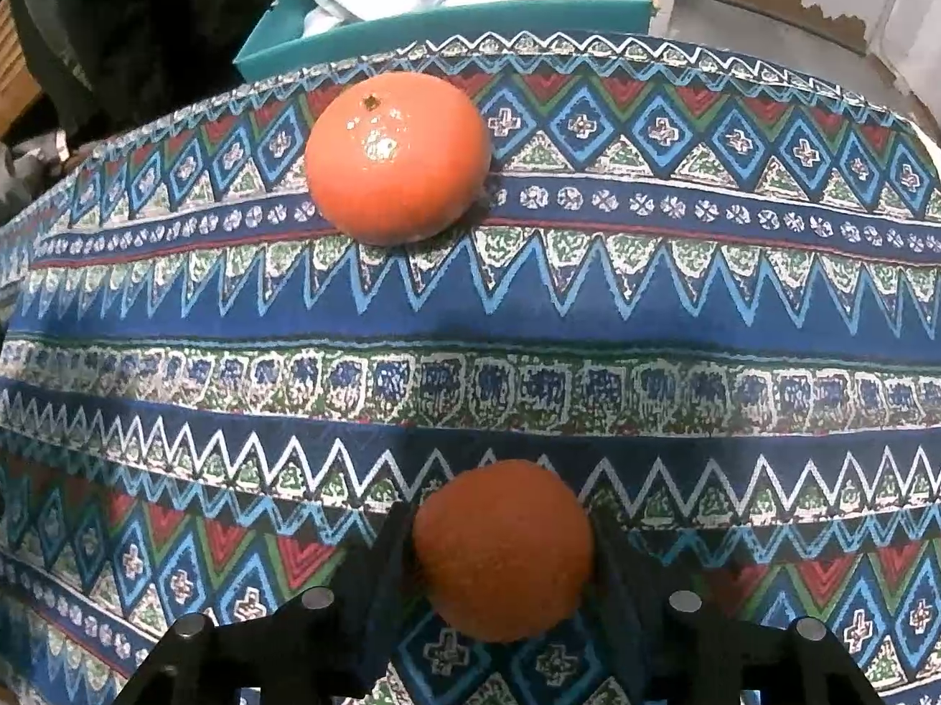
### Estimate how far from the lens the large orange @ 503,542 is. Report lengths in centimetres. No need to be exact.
9 cm

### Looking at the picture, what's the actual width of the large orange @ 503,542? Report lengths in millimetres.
40 mm

